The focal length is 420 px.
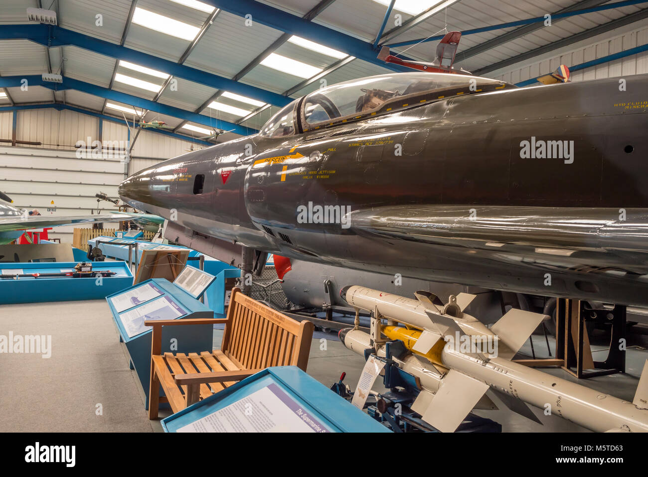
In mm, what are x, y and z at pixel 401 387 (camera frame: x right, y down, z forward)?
(881, 1698, 4723)

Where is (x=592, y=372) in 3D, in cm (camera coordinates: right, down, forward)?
(371, 186, 574)

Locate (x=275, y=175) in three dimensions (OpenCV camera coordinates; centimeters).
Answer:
(-39, -50, 331)

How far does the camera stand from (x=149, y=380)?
4.19 m

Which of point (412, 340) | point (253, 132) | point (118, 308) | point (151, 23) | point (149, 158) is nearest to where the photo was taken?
point (412, 340)

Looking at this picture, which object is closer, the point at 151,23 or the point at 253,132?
the point at 151,23

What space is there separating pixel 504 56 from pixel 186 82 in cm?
1342

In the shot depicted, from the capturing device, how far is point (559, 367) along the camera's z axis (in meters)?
5.98

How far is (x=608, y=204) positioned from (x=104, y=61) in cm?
2203

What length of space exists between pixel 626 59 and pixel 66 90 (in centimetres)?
2859

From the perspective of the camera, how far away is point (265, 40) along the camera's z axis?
1263 centimetres

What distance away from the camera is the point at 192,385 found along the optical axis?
107 inches

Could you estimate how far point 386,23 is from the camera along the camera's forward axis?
31.0 feet

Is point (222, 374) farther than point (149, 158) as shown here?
No

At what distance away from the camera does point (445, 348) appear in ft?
13.1

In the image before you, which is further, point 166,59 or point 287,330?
point 166,59

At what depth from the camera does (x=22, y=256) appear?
13297 mm

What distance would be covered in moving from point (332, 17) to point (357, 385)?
9.21 meters

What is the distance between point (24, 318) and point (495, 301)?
820cm

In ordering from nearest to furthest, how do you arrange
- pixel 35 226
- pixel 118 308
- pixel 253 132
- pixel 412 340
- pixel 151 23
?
pixel 412 340 → pixel 118 308 → pixel 35 226 → pixel 151 23 → pixel 253 132

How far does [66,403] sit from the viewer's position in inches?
161

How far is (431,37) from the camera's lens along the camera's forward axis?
32.8ft
